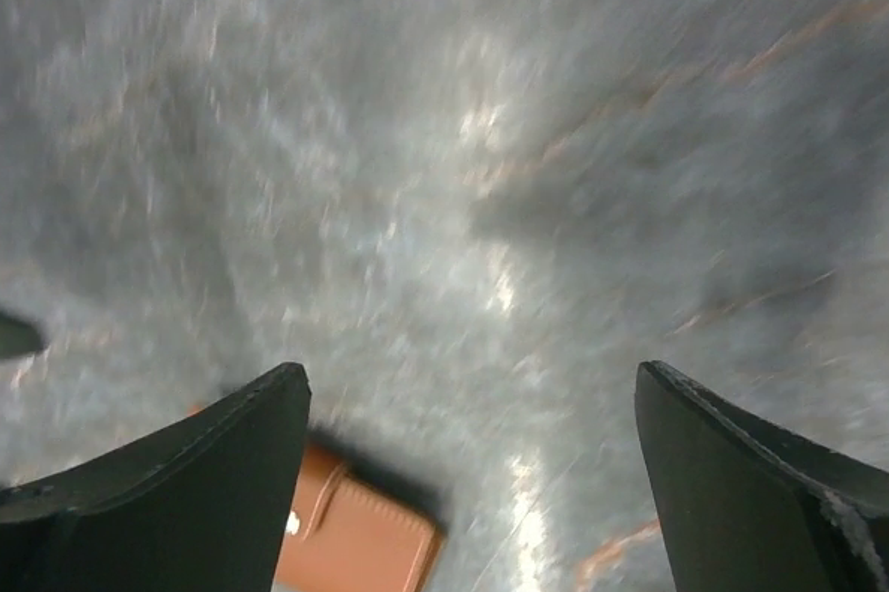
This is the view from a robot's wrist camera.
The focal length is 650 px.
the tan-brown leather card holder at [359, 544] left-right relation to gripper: left
